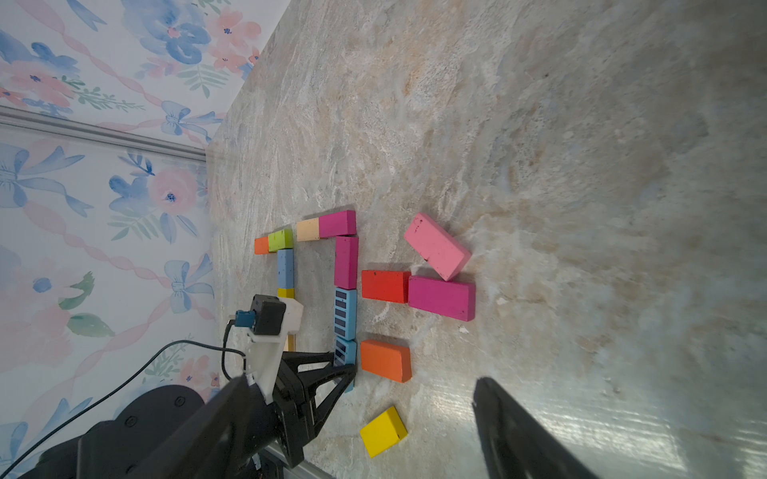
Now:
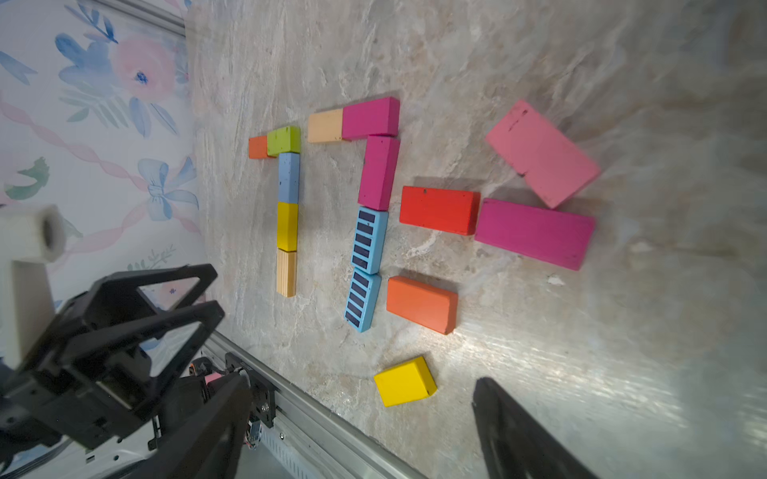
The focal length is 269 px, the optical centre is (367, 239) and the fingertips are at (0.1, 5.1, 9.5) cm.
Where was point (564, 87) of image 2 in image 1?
[442, 203]
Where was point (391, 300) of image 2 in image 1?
[364, 360]
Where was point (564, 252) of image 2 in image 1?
[458, 310]
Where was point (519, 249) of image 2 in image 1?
[435, 310]
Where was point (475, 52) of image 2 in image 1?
[393, 181]
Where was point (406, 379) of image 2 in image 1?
[380, 427]
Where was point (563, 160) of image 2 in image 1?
[446, 249]
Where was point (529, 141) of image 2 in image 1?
[426, 238]
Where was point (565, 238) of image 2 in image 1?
[457, 300]
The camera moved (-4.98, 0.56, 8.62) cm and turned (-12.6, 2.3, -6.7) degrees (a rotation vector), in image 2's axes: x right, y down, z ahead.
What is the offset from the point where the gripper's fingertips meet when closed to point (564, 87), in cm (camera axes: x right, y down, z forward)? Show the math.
Same point in image 1: (442, 203)
Lens distortion: small
Without the rotation = (442, 203) rotated by (12.6, -2.3, 6.7) degrees = (441, 150)
Shift in x = 441 - 564 = -123 px
Pixels from centre = 441 - 367 = 74 px
Depth = (focal length · move right - pixels from centre · move ahead) / shift = (269 · (-4.98) - 74 · 8.62) / (-123) = (-1339.62 - 637.88) / (-123) = -1977.5 / (-123) = 16.1 cm
Right of the camera ≈ 11.9 cm
Down from the camera ≈ -8.5 cm
From the fingertips = (right, down, depth) - fingertips = (11.9, -8.5, 16.1) - (0.1, 5.1, 9.5) = (11.8, -13.6, 6.6) cm
Would closing now pinch that exact spot? no
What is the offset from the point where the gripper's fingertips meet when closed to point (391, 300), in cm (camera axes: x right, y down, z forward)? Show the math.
Same point in image 1: (364, 360)
Lens distortion: small
Without the rotation = (364, 360) rotated by (12.6, -2.3, 6.7) degrees = (344, 293)
Shift in x = 344 - 391 = -47 px
Pixels from centre = 344 - 367 = -23 px
Depth = (focal length · move right - pixels from centre · move ahead) / shift = (269 · (-4.98) - (-23) · 8.62) / (-47) = (-1339.62 - (-198.26)) / (-47) = -1141.36 / (-47) = 24.3 cm
Right of the camera ≈ 2.2 cm
Down from the camera ≈ 5.2 cm
From the fingertips = (right, down, depth) - fingertips = (2.2, 5.2, 24.3) - (0.1, 5.1, 9.5) = (2.1, 0.1, 14.8) cm
Would closing now pinch that exact spot? no
